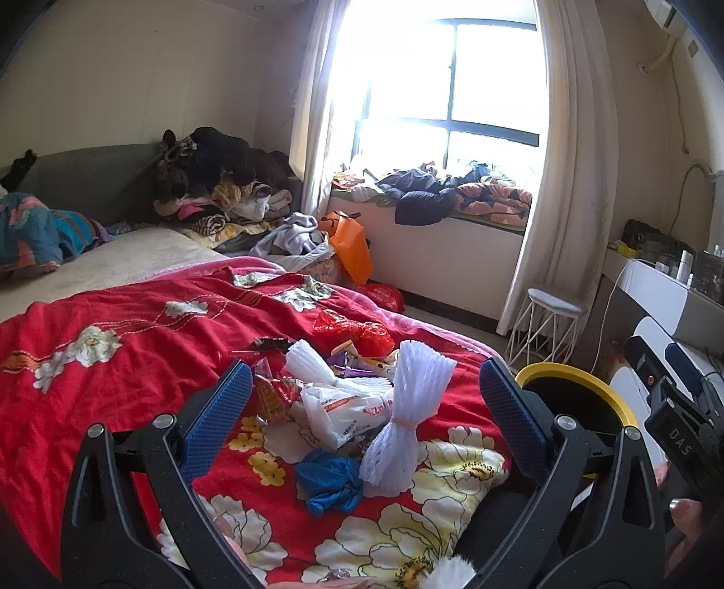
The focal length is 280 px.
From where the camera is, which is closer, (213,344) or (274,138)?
(213,344)

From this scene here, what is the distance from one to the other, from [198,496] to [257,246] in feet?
5.123

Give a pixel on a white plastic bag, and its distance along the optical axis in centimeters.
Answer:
(342,410), 26.2 centimeters

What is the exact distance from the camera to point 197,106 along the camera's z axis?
1.767 m

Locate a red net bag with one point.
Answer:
(358, 331)

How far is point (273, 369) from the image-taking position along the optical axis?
367 mm

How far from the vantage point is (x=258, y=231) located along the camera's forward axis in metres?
1.764

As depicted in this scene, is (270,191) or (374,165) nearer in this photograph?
(270,191)

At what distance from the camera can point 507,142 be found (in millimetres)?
1875

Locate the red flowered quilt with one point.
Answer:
(113,345)

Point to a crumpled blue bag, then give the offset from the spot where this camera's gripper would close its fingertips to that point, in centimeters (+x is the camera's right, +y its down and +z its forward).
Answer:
(331, 480), offset (-2.8, 13.8, 7.6)

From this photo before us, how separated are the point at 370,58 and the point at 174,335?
3.136 m

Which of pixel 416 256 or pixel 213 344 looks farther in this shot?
pixel 416 256

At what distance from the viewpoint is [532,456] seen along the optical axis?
0.061 metres

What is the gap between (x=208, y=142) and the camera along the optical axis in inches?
57.33

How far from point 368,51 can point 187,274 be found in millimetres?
2920

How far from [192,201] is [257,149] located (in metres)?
0.770

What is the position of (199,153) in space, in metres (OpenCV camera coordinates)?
(-1.039, -0.859, 1.406)

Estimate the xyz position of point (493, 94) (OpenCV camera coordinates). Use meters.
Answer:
(1.144, -1.692, 1.789)

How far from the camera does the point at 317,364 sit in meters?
0.319

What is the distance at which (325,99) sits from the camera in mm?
1685
